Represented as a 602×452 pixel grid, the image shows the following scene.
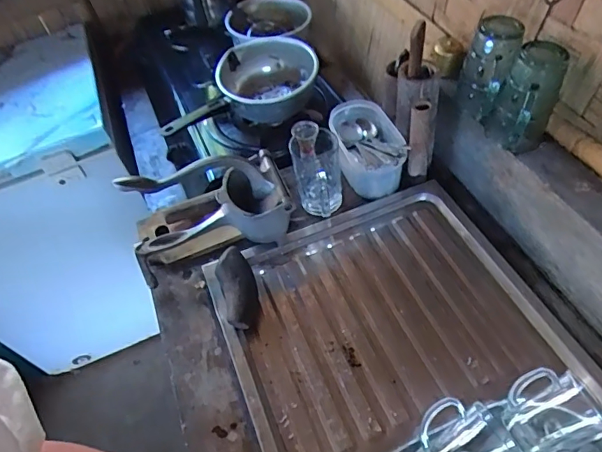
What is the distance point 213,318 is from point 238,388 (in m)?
0.110

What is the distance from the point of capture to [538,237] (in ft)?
2.103

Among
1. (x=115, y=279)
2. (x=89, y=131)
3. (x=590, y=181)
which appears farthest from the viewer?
(x=115, y=279)

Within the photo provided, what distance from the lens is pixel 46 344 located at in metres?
1.447

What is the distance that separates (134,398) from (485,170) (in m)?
1.355

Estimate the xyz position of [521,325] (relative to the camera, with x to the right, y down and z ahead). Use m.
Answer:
(0.287, 0.129, 0.607)

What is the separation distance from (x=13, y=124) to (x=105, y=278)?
0.478 metres

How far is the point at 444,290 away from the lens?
2.168 ft

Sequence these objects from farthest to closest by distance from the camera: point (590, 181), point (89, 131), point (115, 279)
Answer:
point (115, 279) → point (89, 131) → point (590, 181)

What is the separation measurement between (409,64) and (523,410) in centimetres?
47.3

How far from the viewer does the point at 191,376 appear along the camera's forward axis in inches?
23.85

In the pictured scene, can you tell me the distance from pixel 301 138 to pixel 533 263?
0.388m

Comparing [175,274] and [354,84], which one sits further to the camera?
[354,84]

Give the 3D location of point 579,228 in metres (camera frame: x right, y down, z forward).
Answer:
(0.337, 0.003, 0.566)

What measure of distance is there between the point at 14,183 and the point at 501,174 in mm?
1003

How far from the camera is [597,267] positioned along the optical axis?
0.563m

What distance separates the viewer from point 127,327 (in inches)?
59.92

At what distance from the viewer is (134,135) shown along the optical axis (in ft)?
3.752

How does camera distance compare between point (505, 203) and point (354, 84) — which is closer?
point (505, 203)

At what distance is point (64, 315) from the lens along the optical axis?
4.570ft

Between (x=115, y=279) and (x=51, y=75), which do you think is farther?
(x=115, y=279)

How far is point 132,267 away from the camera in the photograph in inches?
53.15

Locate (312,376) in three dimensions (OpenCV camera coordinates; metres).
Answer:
(0.015, 0.192, 0.594)
